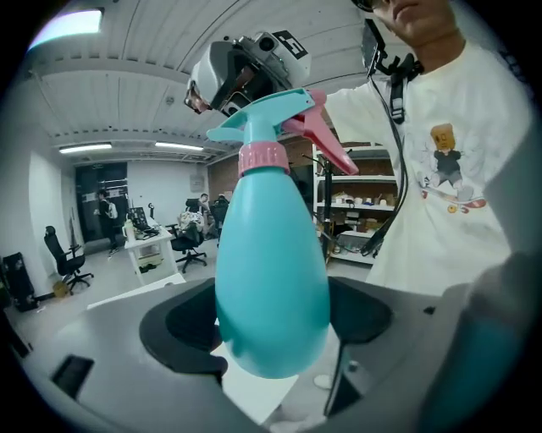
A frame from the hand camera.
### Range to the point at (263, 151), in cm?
7.2 centimetres

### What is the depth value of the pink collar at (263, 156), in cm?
7.2 centimetres

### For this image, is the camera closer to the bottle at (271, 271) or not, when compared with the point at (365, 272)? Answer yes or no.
yes

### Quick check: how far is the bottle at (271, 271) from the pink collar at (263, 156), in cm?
6.3 centimetres

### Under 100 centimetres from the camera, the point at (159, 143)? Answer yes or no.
no

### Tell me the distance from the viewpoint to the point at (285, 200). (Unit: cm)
6.8 centimetres

